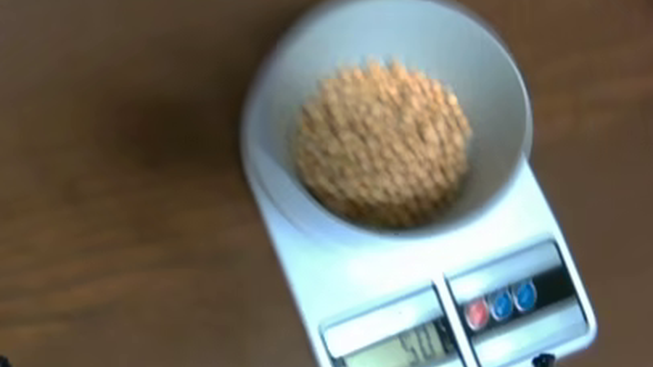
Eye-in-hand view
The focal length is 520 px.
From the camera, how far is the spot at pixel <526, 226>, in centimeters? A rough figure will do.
30 cm.
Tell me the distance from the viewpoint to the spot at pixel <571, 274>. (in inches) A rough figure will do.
12 in.
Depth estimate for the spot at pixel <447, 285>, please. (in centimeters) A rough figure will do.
29 cm.
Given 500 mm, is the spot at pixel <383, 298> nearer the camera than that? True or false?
True.
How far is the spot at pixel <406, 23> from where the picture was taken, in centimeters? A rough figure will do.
27 cm.
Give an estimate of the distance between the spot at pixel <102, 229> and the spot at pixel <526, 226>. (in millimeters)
242 mm.
